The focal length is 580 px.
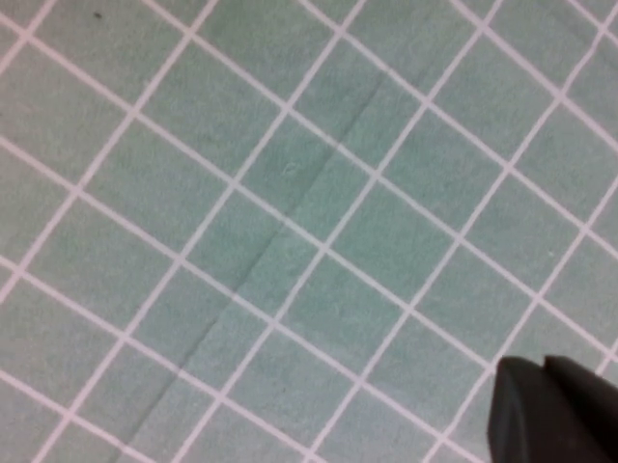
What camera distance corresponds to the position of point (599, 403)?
9.3cm

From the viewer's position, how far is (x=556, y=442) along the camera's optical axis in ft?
0.268

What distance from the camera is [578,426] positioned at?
8.7 cm

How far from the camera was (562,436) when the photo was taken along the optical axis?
0.083 m

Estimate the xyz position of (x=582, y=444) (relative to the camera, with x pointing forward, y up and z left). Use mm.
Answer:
(82, -29, -39)

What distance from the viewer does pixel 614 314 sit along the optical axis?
296 millimetres

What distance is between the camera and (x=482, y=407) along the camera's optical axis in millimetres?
285

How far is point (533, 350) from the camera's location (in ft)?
0.941

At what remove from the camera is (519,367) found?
0.351 feet

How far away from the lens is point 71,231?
9.70 inches
